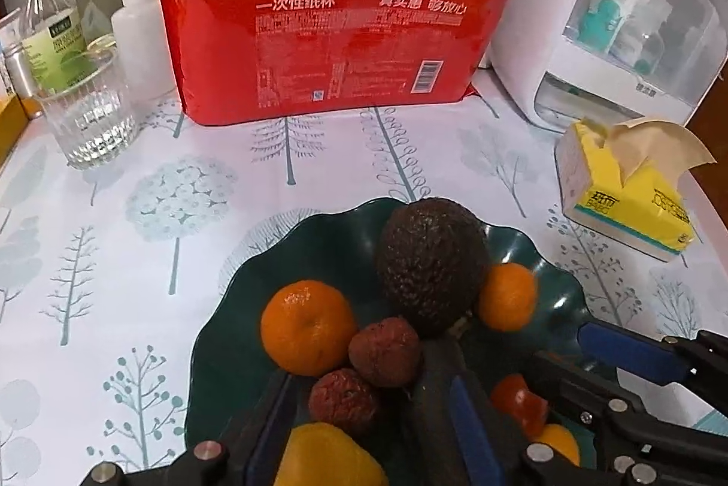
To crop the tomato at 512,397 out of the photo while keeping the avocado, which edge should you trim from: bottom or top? bottom
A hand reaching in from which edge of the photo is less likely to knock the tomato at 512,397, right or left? left
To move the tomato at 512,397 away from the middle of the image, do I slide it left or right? right
